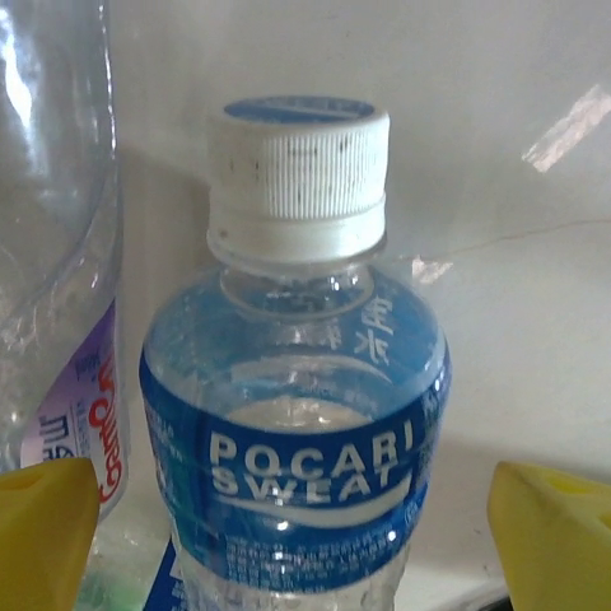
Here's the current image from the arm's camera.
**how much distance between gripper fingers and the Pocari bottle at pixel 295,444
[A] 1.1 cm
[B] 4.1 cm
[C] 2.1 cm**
[C] 2.1 cm

